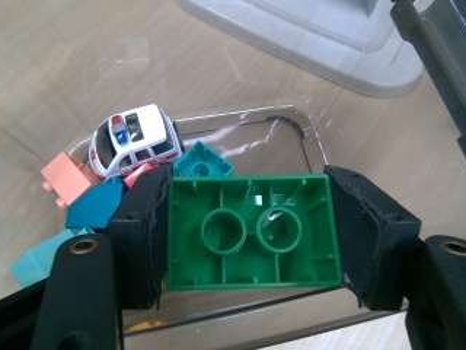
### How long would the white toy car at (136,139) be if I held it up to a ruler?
~6 cm

